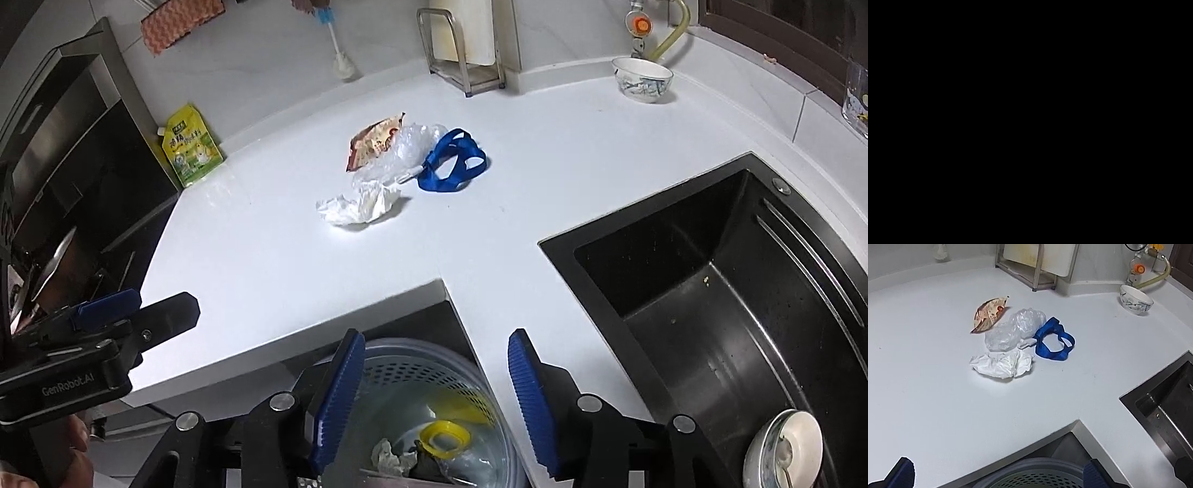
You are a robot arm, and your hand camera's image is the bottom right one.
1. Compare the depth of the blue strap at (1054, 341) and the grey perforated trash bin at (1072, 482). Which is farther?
the blue strap
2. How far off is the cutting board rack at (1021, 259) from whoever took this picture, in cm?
approx. 55.7 centimetres
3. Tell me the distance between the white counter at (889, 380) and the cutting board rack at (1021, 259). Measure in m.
approx. 0.499 metres
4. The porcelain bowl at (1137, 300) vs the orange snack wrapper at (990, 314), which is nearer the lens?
the orange snack wrapper
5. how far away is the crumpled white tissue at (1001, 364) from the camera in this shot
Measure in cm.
approx. 33.8 centimetres
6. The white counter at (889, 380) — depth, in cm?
approx. 32.4 centimetres
